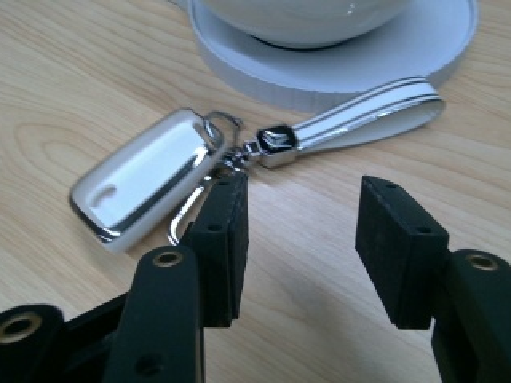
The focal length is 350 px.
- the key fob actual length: 6.3 cm
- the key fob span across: 3.2 cm
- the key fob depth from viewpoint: 13.5 cm
